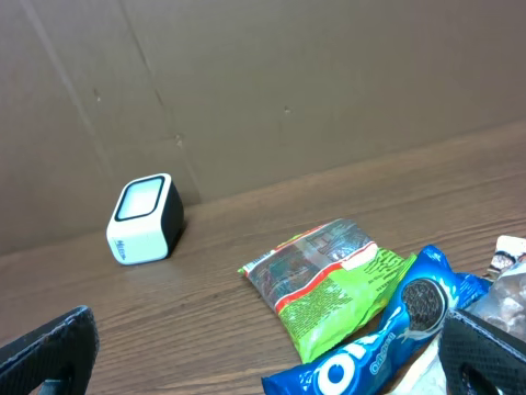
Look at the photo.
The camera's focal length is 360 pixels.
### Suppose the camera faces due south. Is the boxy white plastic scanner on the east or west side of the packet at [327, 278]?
East.

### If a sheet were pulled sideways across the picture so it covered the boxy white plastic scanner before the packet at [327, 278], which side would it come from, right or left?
Left.

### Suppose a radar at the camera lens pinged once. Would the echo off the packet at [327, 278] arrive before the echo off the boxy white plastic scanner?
Yes.

